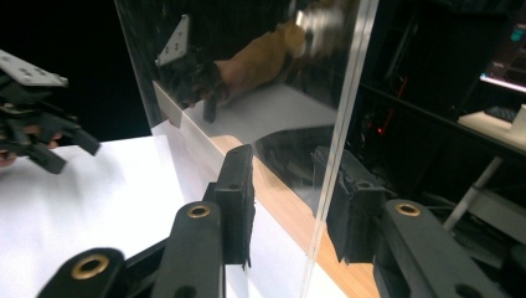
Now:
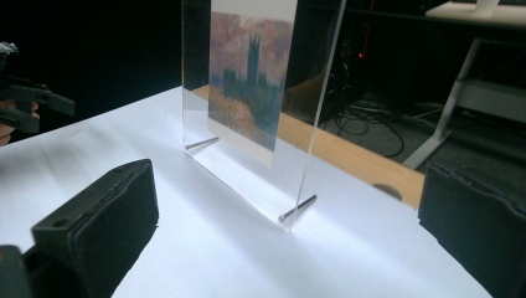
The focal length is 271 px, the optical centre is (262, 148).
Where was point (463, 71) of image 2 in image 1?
[481, 180]
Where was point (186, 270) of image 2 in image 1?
out of view
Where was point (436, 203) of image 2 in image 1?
on the gripper
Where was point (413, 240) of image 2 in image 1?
out of view
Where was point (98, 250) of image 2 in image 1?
on the gripper
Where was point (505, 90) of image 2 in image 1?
[522, 211]
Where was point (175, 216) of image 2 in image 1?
out of view
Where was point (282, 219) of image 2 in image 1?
out of view
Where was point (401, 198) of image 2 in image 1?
out of view
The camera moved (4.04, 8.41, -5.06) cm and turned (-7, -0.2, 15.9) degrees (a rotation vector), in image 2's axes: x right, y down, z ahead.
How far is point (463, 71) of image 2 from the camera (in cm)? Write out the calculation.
Same point in image 1: (481, 180)
Lens distortion: small
With the camera's turn undone = (481, 180) rotated by (7, 0.2, -15.9) degrees = (480, 85)
Shift in x = 480 - 463 = 17 px
Pixels from centre = 480 - 262 = 218 px
Depth = (focal length * move right - pixels from centre * move ahead) / shift = (271 * 4.04 - 218 * (-5.06)) / 17 = (1094.84 - (-1103.08)) / 17 = 2197.92 / 17 = 129.3 cm
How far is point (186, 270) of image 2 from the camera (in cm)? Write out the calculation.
Same point in image 1: out of view, so can't triangulate
Depth ~ 29.7 cm
